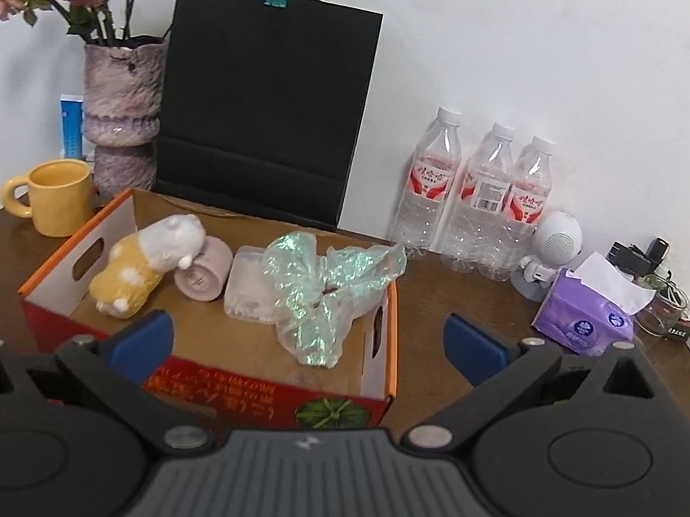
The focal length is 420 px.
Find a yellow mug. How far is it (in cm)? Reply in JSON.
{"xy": [58, 194], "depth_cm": 46.1}
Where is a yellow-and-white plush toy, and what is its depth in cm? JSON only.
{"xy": [147, 264], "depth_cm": 39.9}
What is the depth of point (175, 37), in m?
0.459
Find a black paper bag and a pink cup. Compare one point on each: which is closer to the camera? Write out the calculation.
Black paper bag: pixel (265, 108), depth ≈ 47.5 cm
Pink cup: pixel (203, 273), depth ≈ 42.4 cm
Comparison: 42.4 < 47.5
Closer to the camera: pink cup
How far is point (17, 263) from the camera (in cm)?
42.7
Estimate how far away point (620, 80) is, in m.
0.458
